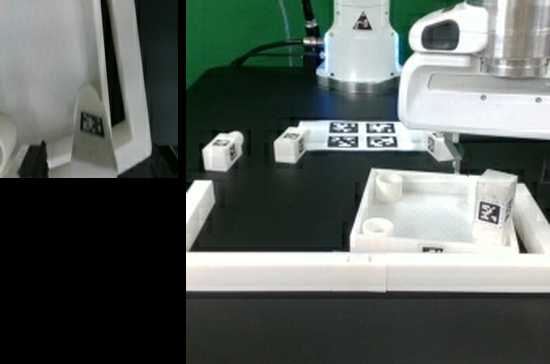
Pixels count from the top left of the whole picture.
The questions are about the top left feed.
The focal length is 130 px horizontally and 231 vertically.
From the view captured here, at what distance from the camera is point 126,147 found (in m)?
0.15

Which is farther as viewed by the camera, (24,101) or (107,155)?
(24,101)

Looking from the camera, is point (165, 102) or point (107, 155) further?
point (165, 102)

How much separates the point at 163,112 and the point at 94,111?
115 millimetres

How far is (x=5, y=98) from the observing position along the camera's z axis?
0.541 ft

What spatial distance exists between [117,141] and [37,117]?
0.11 m

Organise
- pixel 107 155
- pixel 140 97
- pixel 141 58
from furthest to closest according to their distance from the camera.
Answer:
pixel 141 58, pixel 140 97, pixel 107 155

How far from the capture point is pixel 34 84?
0.538 feet

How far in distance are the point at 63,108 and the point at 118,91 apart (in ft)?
0.25

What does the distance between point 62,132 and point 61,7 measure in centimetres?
9.3

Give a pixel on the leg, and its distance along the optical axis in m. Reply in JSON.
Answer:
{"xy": [94, 127], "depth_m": 0.108}

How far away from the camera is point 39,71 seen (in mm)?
162

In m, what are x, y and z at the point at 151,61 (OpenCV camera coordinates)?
(0.081, -0.019, 0.167)

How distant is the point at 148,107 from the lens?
17.8cm

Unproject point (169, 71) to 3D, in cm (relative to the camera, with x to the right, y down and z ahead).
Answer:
(10.7, -1.2, 17.1)

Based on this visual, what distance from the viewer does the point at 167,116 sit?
0.18 metres

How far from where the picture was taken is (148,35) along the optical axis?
0.528 ft

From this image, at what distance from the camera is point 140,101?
0.479 ft
